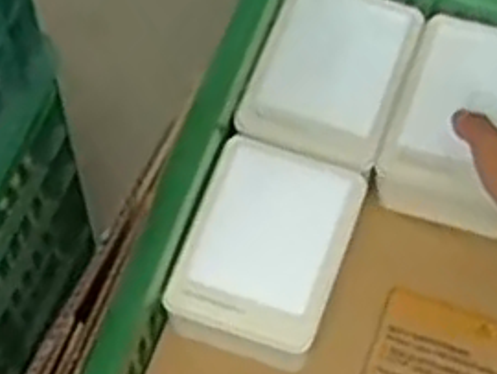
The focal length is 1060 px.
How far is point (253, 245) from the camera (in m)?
0.702
